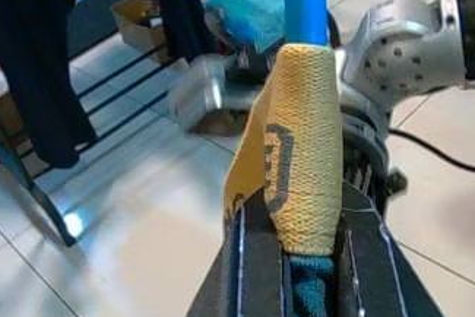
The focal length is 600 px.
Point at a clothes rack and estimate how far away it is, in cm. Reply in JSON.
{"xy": [0, 148], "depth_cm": 147.0}
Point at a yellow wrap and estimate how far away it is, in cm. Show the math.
Location: (290, 154)
Endpoints: (278, 235), (301, 44)
Size in pixels = √((301 − 278)² + (235 − 44)²) = 192 px
True size ≈ 2.9 cm
Depth = focal length × true size / size in pixels = 600 × 2.9 / 192 = 9.1 cm
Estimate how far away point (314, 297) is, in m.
0.079
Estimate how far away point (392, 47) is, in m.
0.353
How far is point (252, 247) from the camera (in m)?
0.079
